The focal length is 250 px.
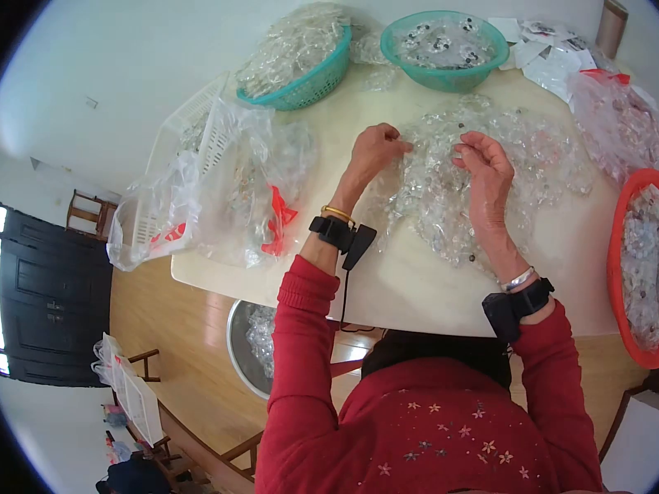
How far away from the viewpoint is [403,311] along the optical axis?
355mm

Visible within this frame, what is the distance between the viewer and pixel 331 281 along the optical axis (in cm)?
34.1

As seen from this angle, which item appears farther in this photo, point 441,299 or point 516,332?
point 441,299

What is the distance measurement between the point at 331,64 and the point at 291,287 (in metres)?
0.43

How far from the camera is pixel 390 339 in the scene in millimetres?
574

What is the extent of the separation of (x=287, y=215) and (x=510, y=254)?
377mm

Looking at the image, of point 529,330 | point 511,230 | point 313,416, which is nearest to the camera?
point 313,416

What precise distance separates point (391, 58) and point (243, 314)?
0.86 m

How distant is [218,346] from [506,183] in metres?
1.95

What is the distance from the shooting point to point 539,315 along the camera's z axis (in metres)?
0.22

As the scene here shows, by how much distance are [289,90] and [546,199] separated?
1.646 ft

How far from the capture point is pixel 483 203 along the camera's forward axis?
254 millimetres

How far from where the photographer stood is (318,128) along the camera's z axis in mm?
502

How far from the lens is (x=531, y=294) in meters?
0.23

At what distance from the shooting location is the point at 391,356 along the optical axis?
0.54 m

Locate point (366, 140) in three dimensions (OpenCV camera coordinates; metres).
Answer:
(0.052, -0.156, 0.344)

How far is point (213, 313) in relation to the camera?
173.1 centimetres

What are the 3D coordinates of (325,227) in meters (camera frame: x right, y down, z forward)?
(-0.005, -0.025, 0.332)

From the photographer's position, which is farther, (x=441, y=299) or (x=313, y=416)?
(x=441, y=299)

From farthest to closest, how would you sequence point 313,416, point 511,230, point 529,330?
1. point 511,230
2. point 529,330
3. point 313,416

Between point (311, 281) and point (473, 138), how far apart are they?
0.29m

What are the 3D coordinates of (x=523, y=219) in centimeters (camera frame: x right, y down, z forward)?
(28.1, -4.1, 28.8)
